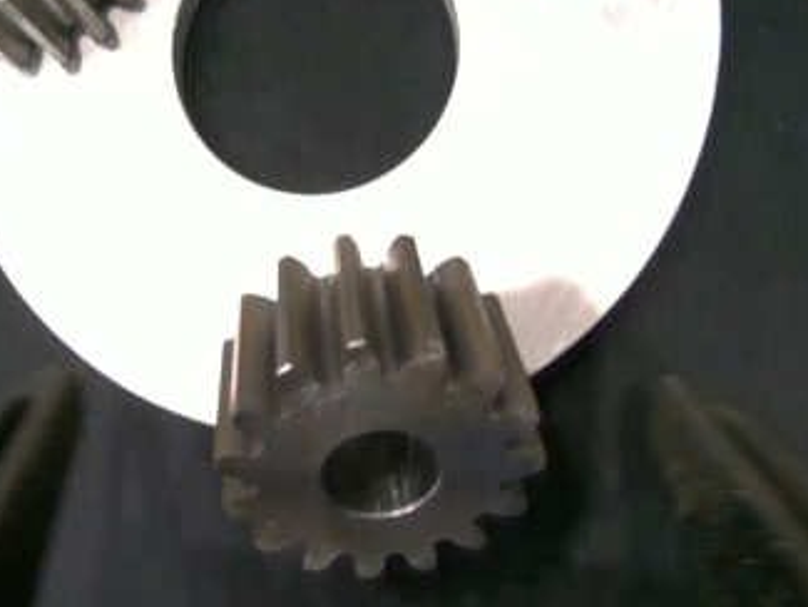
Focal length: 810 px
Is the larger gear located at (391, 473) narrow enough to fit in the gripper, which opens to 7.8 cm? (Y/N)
Y

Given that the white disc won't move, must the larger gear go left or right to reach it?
left

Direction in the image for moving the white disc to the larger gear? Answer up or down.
down

